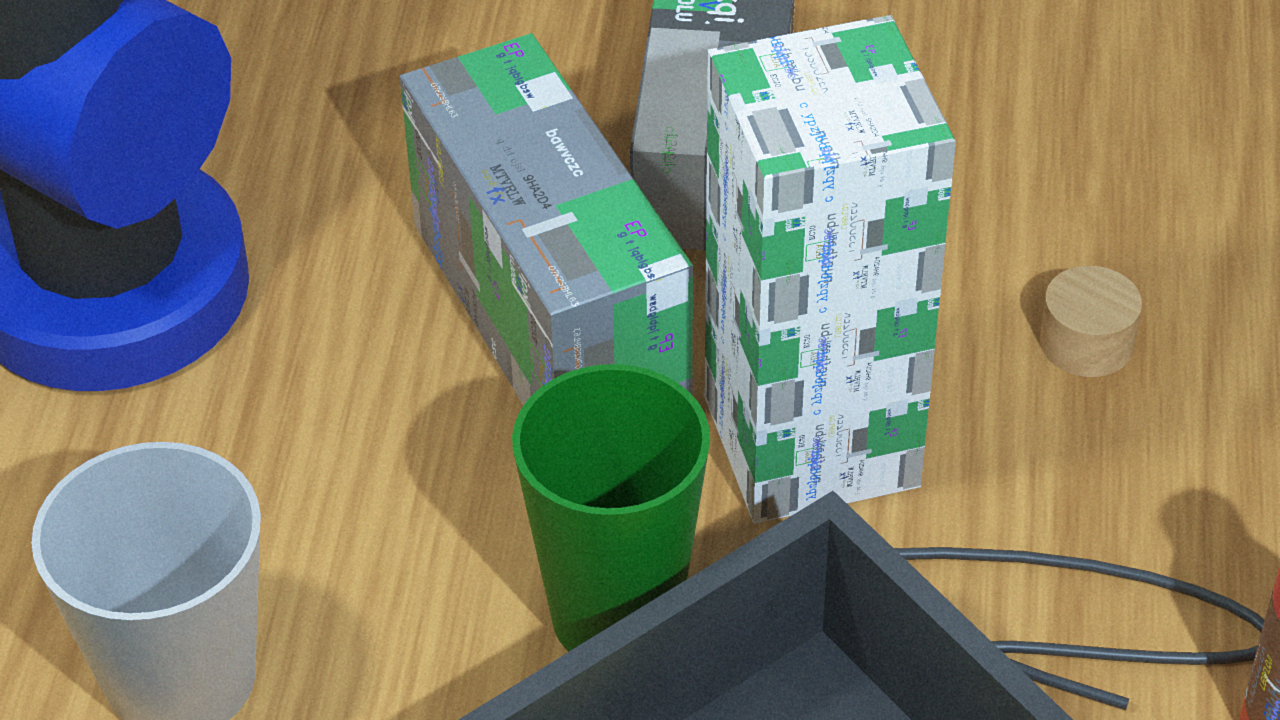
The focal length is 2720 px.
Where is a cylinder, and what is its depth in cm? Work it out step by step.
Position in the image: (1090, 321)
Edges: (1081, 375), (1099, 267)
Size in the image = √((1099 − 1081)² + (375 − 267)²) = 109 px
True size ≈ 4.9 cm
Distance = focal length × true size / size in the image = 2720 × 4.9 / 109 = 122.3 cm
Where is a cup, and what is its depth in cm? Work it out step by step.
Position in the image: (610, 464)
Edges: (594, 366), (648, 602)
Size in the image = √((648 − 594)² + (602 − 366)²) = 242 px
True size ≈ 9.4 cm
Distance = focal length × true size / size in the image = 2720 × 9.4 / 242 = 105.7 cm
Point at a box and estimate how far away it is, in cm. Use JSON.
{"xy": [823, 262], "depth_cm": 103.6}
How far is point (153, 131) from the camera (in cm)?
112.1
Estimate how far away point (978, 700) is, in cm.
101.7
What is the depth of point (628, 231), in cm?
112.8
